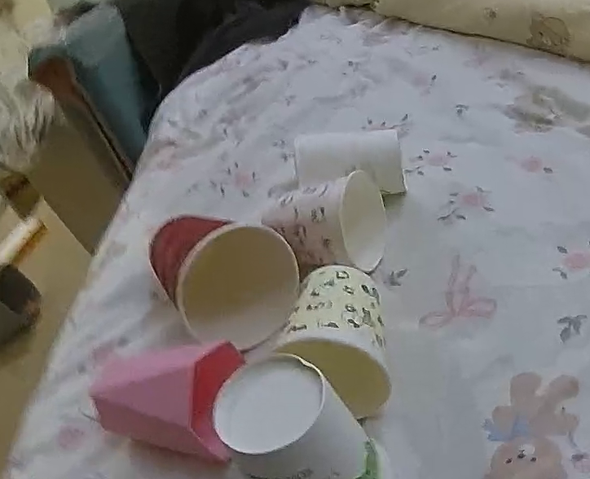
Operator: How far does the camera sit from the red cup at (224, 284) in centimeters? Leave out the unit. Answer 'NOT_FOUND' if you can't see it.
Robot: 32.8
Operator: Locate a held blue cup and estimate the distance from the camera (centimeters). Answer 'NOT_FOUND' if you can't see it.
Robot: NOT_FOUND
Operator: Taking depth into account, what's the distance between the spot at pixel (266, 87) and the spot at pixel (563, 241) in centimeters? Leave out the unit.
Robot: 46.2
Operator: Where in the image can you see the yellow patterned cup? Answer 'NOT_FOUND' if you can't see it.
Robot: (342, 333)
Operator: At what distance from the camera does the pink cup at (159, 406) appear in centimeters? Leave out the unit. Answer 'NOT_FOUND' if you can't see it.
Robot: 25.9
